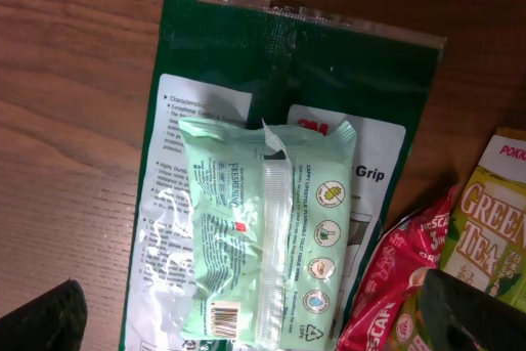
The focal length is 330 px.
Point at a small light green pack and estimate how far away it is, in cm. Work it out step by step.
Location: (270, 173)
Endpoints: (193, 239), (346, 243)
Size in pixels = sqrt((346 - 193)**2 + (243 - 239)**2) = 153 px
True size ~ 7.4 cm
Distance = focal length * true size / size in pixels = 330 * 7.4 / 153 = 16.0 cm
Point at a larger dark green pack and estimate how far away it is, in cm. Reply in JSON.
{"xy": [302, 67], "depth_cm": 16.4}
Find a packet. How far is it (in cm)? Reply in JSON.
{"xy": [408, 249], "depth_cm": 17.1}
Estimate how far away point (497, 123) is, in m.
0.17
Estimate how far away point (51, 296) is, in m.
0.08
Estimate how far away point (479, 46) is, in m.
0.16
